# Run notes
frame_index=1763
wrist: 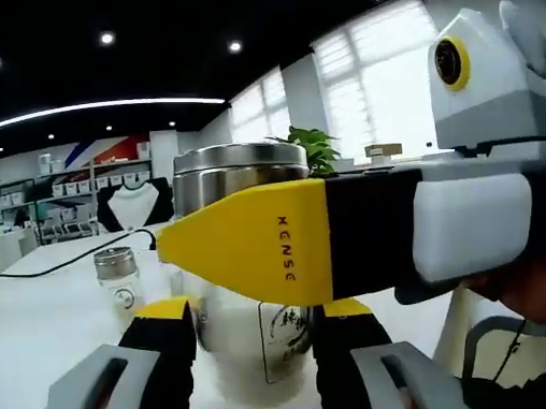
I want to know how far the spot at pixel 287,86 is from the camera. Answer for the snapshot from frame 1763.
around 2966 millimeters
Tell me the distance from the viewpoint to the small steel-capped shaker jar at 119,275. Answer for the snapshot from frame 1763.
around 165 millimeters
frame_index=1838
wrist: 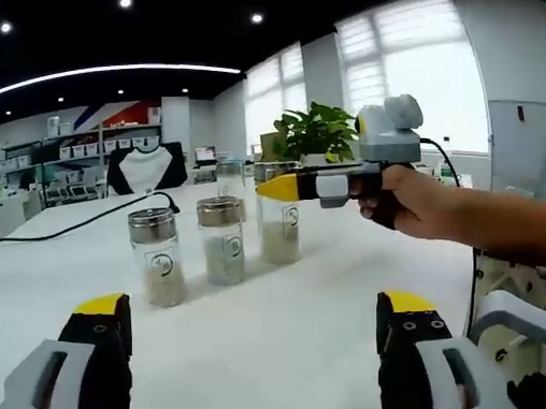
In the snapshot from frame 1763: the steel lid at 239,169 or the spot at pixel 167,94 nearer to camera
the steel lid at 239,169
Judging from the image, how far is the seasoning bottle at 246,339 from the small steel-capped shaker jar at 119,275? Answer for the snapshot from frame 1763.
around 159 millimeters
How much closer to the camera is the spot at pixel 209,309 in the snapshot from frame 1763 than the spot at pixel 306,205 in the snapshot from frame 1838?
497 millimeters
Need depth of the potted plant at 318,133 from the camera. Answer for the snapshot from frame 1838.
around 899 millimeters
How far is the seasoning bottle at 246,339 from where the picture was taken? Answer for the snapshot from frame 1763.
around 74 millimeters
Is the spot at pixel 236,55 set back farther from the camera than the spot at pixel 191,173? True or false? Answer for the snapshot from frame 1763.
true
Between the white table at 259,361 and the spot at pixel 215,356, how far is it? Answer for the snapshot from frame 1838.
around 31 millimeters
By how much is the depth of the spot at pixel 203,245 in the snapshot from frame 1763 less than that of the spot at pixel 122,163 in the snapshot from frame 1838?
989 millimeters
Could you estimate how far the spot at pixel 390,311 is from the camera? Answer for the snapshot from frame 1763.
around 174 millimeters
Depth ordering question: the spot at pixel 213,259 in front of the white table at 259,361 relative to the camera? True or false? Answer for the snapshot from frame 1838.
false
